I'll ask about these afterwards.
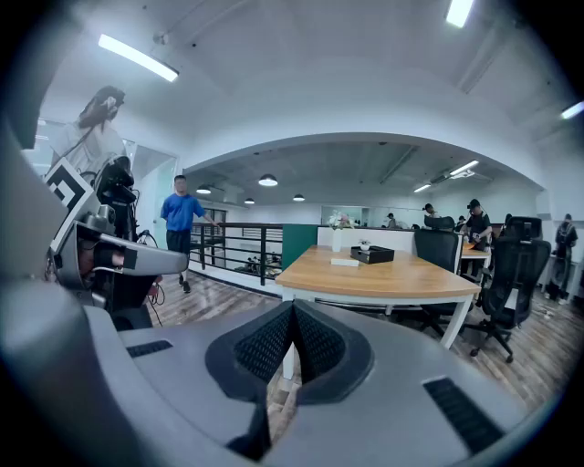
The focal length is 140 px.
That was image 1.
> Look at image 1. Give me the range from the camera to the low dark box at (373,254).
0.81 m
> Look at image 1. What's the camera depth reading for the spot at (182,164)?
2.29 m
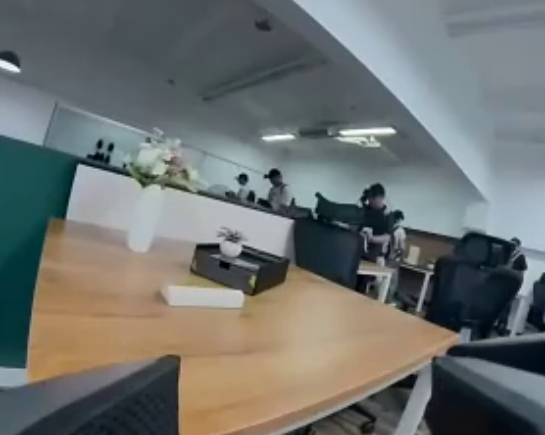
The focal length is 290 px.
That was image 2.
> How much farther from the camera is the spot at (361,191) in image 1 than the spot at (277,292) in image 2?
4.46 m
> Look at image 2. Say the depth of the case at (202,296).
0.58 m
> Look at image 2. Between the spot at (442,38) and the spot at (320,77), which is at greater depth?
The spot at (320,77)
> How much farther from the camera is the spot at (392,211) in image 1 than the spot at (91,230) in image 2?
4.02 m
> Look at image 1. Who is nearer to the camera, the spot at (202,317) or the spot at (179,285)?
The spot at (202,317)
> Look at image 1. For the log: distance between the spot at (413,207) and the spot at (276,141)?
5.97 m
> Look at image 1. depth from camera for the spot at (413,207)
4.59 m
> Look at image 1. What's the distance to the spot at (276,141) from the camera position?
1.72 m
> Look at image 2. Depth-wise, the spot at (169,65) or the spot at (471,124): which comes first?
The spot at (471,124)
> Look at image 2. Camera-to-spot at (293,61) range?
4.09 m
